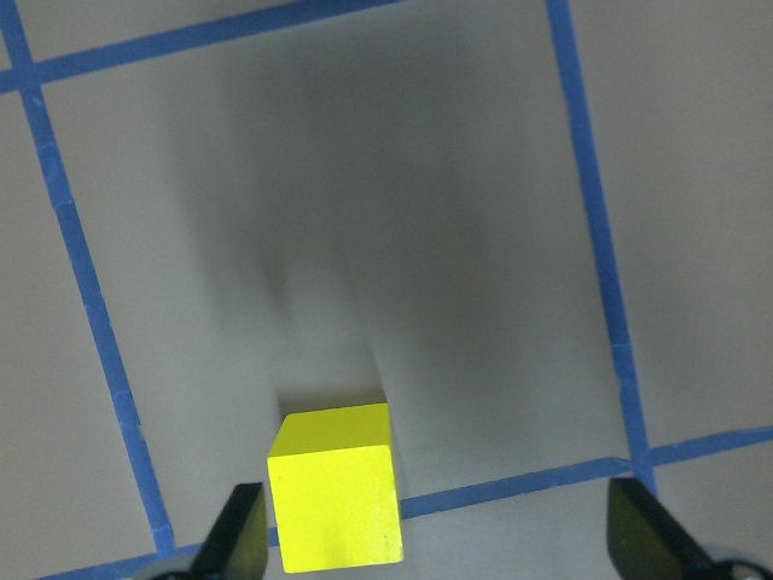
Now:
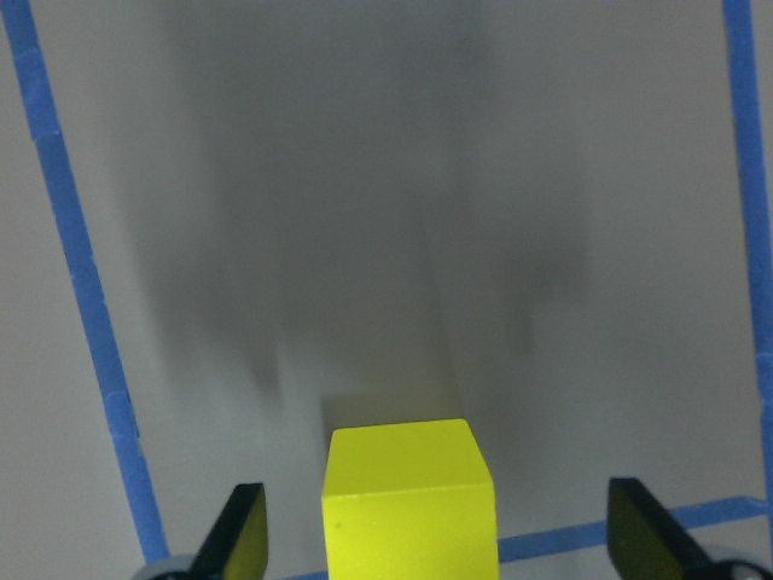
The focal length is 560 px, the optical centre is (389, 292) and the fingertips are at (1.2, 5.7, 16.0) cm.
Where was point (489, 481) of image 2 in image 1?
[392, 443]
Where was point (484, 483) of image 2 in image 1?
[389, 445]
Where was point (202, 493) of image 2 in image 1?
[190, 465]
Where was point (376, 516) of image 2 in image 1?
[308, 470]
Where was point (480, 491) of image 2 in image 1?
[385, 450]
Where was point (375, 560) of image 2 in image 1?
[307, 503]
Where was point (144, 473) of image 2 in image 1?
[145, 452]
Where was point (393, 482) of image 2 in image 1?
[320, 446]
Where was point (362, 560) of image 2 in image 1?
[298, 503]
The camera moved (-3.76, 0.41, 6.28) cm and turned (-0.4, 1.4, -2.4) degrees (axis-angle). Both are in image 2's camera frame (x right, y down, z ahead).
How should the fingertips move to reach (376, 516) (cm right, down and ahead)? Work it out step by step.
Same point in image 1: (308, 470)
Lens distortion: small
Without the rotation = (308, 470) rotated by (0.4, -1.4, 2.4) degrees = (287, 463)
Parallax in x = 287 − 376 = -89 px
Pixels from centre = 287 − 389 = -102 px
Depth = (focal length × move right − pixels from centre × move ahead) ÷ parallax = (560 × (-3.76) − (-102) × 6.28) ÷ (-89) = (-2105.6 − (-640.56)) ÷ (-89) = -1465.04 ÷ (-89) = 16.5 cm
Right of the camera = (x − centre x) × depth ÷ focal length = (376 − 389) × 16.5 ÷ 560 = -0.4 cm
Down from the camera = (y − centre y) × depth ÷ focal length = (516 − 292) × 16.5 ÷ 560 = 6.6 cm
From the fingertips = (right, down, depth) − fingertips = (-0.4, 6.6, 16.5) − (1.2, 5.7, 16.0) = (-1.6, 0.9, 0.5) cm
Would closing now pinch that exact spot? yes
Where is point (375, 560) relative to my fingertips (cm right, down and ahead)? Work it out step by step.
Same point in image 1: (307, 503)
Lens distortion: small
Without the rotation = (307, 503) rotated by (0.4, -1.4, 2.4) degrees = (284, 495)
Parallax in x = 284 − 375 = -91 px
Pixels from centre = 284 − 389 = -105 px
Depth = (focal length × move right − pixels from centre × move ahead) ÷ parallax = (560 × (-3.76) − (-105) × 6.28) ÷ (-91) = (-2105.6 − (-659.4)) ÷ (-91) = -1446.2 ÷ (-91) = 15.9 cm
Right of the camera = (x − centre x) × depth ÷ focal length = (375 − 389) × 15.9 ÷ 560 = -0.4 cm
Down from the camera = (y − centre y) × depth ÷ focal length = (560 − 292) × 15.9 ÷ 560 = 7.6 cm
From the fingertips = (right, down, depth) − fingertips = (-0.4, 7.6, 15.9) − (1.2, 5.7, 16.0) = (-1.6, 1.9, -0.1) cm
Would closing now pinch that exact spot? maybe
